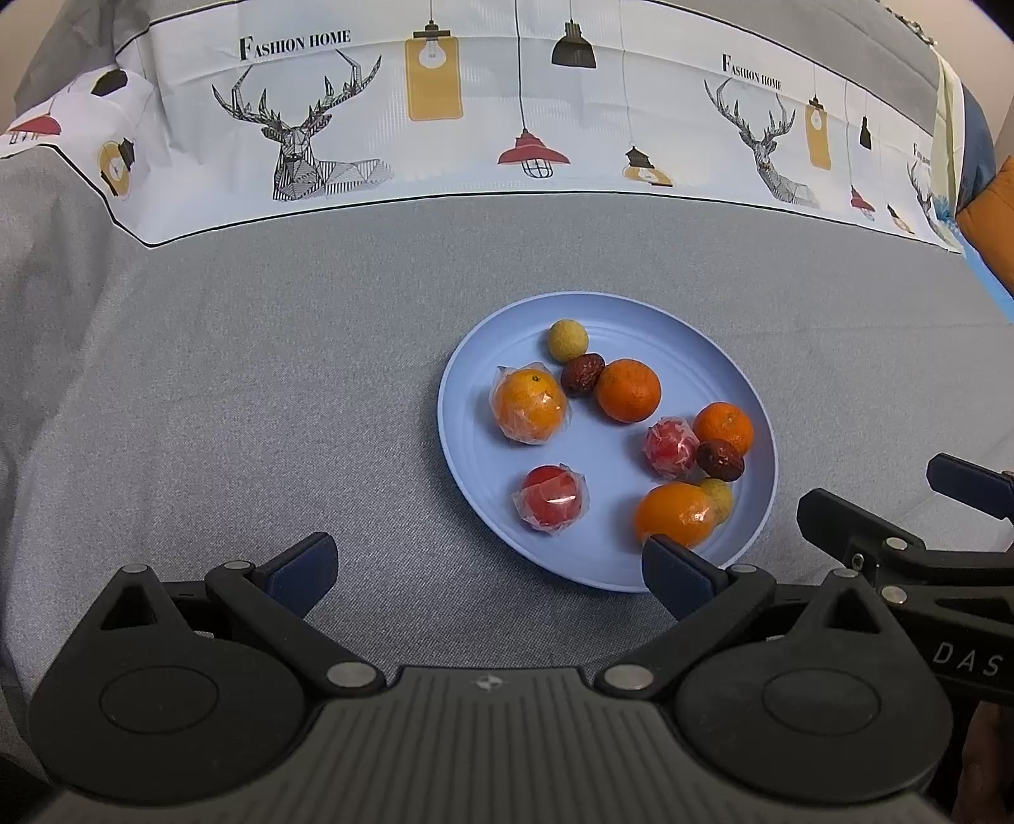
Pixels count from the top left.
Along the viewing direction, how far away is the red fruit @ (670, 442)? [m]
0.241
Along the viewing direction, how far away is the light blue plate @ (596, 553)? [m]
0.226
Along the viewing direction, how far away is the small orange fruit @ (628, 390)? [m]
0.260
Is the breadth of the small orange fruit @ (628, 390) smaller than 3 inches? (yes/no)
Yes
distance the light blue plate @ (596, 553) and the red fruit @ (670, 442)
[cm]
7.2
